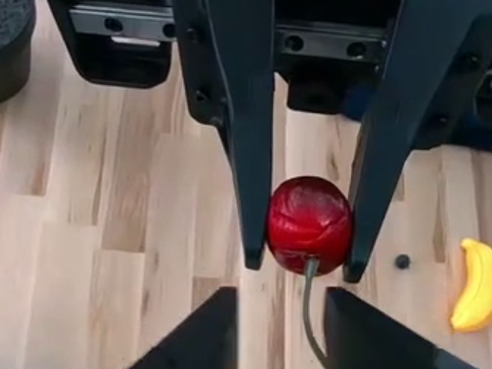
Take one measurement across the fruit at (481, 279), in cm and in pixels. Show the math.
Physical span ≈ 8.7 cm
Edge pixels: (474, 330), (486, 246)
Span in pixels = √((486 - 474)² + (330 - 246)²) = 85 px
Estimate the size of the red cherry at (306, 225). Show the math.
Physical span ≈ 1.9 cm
Edge pixels: (268, 225), (351, 225)
Span in pixels = 351 - 268 = 83 px
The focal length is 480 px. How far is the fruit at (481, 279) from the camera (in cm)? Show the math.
Depth = focal length × physical span / span in pixels = 480 × 8.7 / 85 = 49.1 cm
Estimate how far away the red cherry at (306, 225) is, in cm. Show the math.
Depth = focal length × physical span / span in pixels = 480 × 1.9 / 83 = 11.0 cm
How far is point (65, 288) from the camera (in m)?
0.408
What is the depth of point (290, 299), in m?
0.453
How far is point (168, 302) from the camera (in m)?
0.426
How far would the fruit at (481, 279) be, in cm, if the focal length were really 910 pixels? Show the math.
Depth = focal length × physical span / span in pixels = 910 × 8.7 / 85 = 93.1 cm
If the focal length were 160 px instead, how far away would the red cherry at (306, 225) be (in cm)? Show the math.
Depth = focal length × physical span / span in pixels = 160 × 1.9 / 83 = 3.7 cm
